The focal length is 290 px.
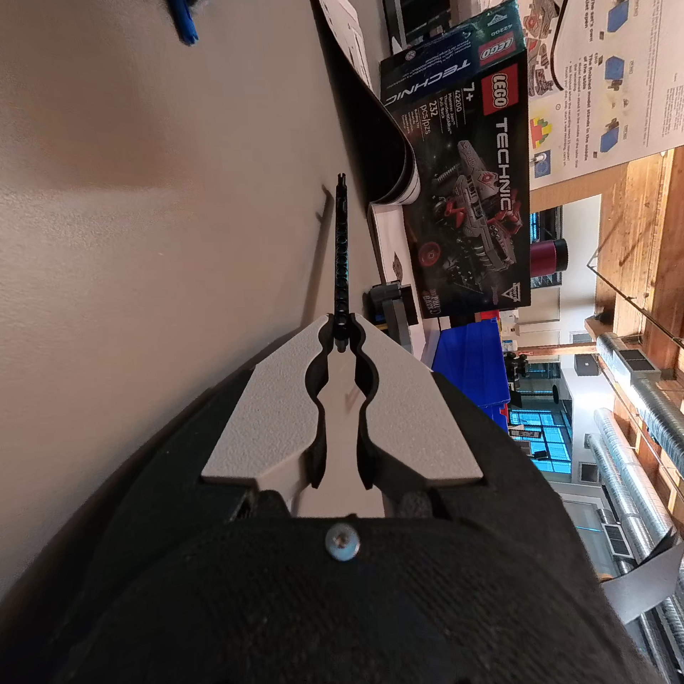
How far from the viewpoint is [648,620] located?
15.156 feet

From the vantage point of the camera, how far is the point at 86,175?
0.075m

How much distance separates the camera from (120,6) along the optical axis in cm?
8.6

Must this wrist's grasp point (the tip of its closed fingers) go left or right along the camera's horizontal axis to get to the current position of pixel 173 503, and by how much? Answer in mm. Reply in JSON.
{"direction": "left", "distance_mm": 34}

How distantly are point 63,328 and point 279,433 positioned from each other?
5.7 cm

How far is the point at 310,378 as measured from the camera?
95mm

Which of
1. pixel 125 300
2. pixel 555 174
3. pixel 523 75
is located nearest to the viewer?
pixel 125 300

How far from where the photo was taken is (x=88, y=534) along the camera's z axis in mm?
68

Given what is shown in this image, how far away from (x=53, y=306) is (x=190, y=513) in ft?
0.187

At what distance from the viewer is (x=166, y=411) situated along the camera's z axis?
87 millimetres

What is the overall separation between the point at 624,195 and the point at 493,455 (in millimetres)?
7094

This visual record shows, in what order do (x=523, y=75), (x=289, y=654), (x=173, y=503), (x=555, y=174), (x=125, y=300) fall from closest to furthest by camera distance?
(x=289, y=654) → (x=173, y=503) → (x=125, y=300) → (x=523, y=75) → (x=555, y=174)

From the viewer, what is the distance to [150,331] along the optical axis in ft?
0.279

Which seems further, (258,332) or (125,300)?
(258,332)

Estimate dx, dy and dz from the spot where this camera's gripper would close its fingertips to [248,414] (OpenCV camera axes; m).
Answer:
(-0.026, 0.034, -0.074)

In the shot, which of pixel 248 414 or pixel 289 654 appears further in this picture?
pixel 248 414

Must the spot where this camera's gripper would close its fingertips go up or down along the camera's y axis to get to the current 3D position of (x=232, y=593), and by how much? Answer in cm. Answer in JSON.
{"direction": "down", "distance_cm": 5.3}

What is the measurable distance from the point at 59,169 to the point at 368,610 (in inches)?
4.43

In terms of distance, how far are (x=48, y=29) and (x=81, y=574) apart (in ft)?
0.429

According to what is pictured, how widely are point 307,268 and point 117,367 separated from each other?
4.24 inches

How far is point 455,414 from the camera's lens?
0.079 m

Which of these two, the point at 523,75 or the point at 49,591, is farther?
the point at 523,75

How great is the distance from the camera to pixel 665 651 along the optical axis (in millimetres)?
4317

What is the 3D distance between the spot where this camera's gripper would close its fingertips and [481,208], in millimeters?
282

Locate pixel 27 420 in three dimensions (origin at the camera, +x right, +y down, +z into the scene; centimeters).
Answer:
(-6.7, 1.7, 6.1)

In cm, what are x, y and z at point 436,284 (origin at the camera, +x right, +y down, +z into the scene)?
(13.4, -8.1, 40.6)

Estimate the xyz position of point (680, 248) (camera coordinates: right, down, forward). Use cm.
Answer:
(480.0, -132.2, 407.2)
